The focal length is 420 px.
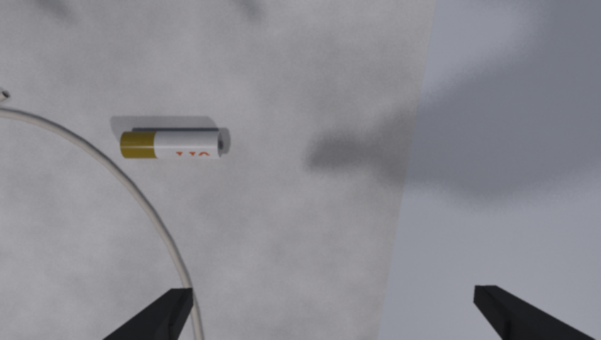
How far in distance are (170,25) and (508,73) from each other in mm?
176

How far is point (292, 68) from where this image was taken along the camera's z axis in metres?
0.220

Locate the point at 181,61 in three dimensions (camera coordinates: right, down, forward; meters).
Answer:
(-0.062, -0.056, 0.220)

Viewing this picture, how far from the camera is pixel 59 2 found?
0.700 feet

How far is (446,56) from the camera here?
0.719 feet

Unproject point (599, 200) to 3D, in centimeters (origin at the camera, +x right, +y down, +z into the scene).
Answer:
(16.7, 1.7, 23.7)

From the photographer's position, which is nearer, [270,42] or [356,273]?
[270,42]

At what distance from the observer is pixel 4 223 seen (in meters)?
0.241

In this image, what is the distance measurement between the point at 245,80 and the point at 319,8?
0.052 m

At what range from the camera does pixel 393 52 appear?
21.8 cm

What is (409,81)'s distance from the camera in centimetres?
22.2

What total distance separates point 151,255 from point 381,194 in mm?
136

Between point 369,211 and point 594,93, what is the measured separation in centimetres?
13.3

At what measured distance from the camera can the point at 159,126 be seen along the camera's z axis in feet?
0.747

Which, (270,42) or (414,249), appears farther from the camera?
(414,249)

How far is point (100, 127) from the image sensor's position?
0.748ft

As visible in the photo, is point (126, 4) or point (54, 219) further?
point (54, 219)
